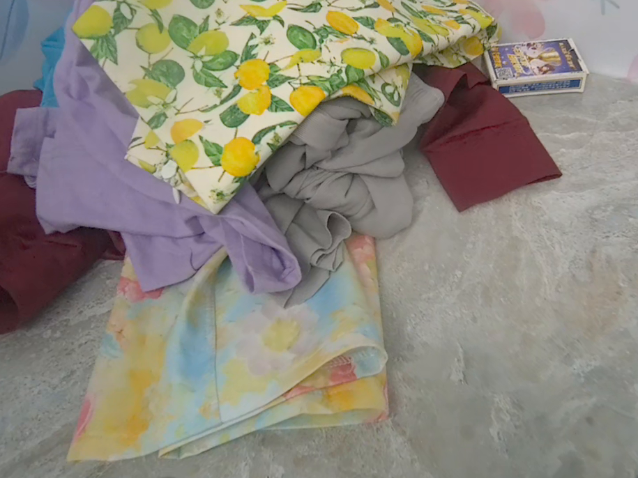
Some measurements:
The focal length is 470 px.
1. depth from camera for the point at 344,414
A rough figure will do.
Close to 28 cm.
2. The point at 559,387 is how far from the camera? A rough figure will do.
Estimated at 26 cm.
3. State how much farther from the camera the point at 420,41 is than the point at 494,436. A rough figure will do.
Looks like 9 cm.
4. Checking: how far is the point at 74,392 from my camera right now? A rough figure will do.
Close to 33 cm.
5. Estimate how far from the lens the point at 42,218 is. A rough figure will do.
Estimated at 37 cm.
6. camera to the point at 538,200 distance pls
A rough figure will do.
It's about 34 cm away.
